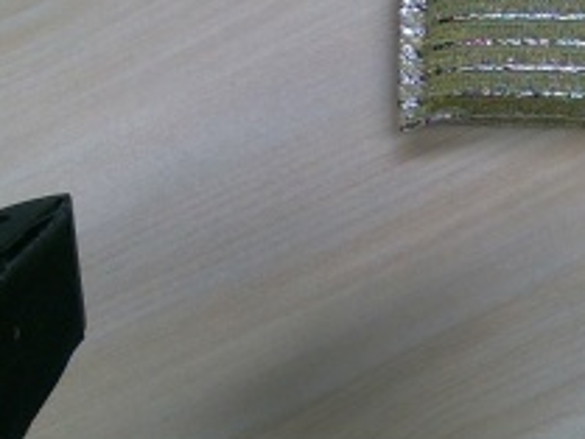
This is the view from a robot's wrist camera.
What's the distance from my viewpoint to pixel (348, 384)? Approximately 14.0 cm
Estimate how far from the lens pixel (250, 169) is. Approximately 15.2 cm
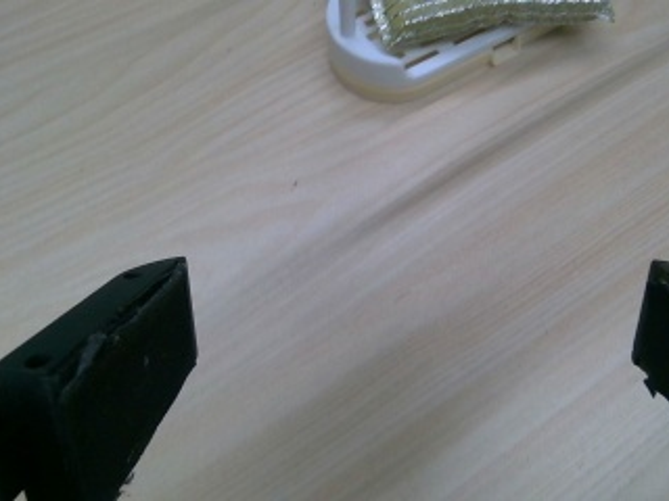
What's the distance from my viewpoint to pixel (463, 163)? Approximately 21.8 cm
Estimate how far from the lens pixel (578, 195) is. Approximately 20.8 cm
